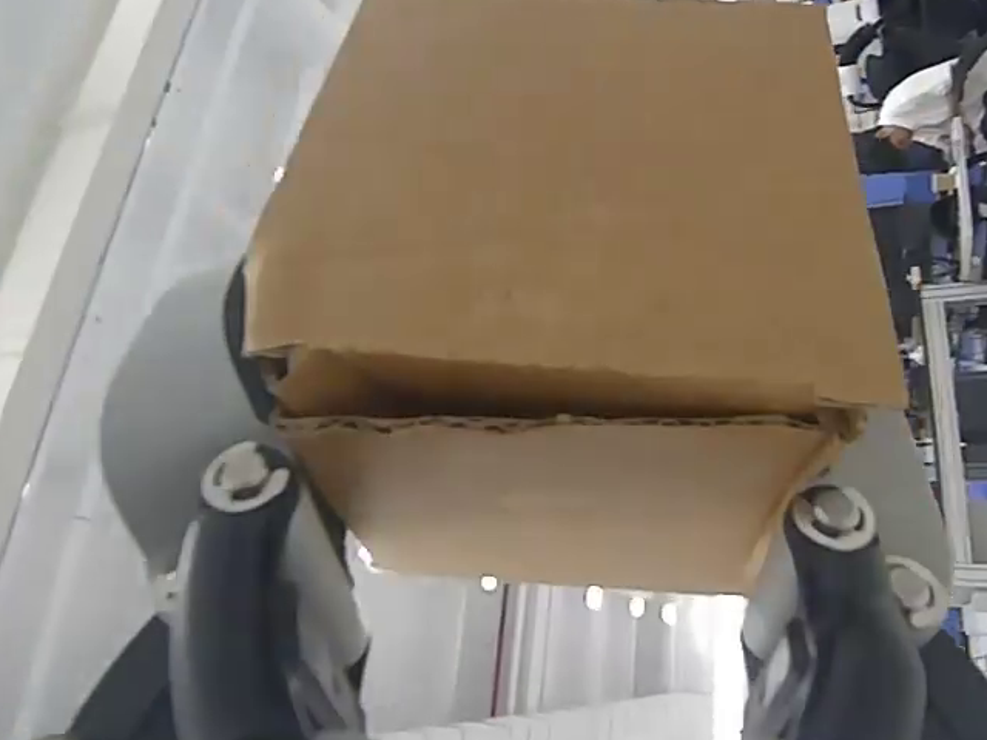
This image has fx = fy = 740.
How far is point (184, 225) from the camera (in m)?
5.213
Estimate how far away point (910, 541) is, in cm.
9.3
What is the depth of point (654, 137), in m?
0.104
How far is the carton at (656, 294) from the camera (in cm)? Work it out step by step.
Actual size ≈ 7.8 cm
Edge pixels: (245, 281), (886, 302)
Size in pixels = √((886 - 245)² + (302 - 281)²) = 641 px
Distance = focal length · actual size / size in pixels = 740 · 7.8 / 641 = 9.0 cm
